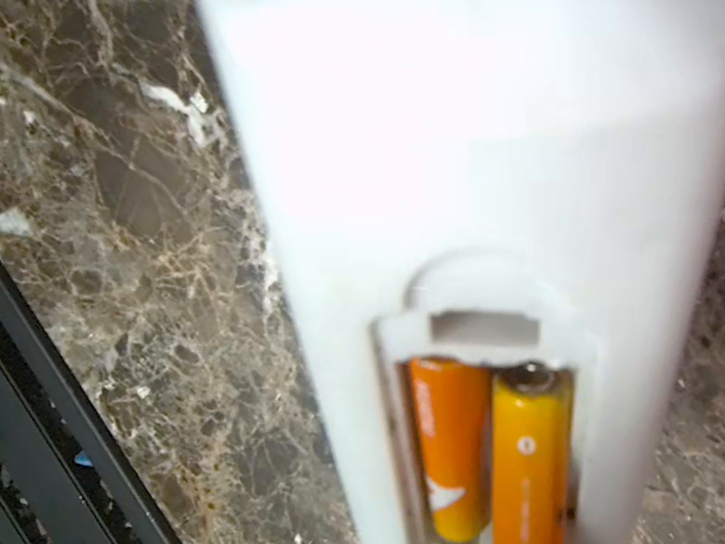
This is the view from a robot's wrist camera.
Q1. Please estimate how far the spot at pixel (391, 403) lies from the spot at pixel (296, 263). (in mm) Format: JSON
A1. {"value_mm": 23}

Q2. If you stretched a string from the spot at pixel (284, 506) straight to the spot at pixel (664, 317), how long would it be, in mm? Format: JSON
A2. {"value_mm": 171}

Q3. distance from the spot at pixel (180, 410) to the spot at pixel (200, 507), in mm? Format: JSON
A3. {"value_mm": 30}

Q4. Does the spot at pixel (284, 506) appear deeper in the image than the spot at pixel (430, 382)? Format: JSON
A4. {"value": true}

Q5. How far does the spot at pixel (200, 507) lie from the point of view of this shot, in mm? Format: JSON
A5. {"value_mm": 223}

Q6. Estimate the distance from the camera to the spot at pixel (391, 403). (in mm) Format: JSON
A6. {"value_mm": 80}

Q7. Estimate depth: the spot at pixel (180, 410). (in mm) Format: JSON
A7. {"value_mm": 222}

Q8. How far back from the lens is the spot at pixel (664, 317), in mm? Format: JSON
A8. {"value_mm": 61}

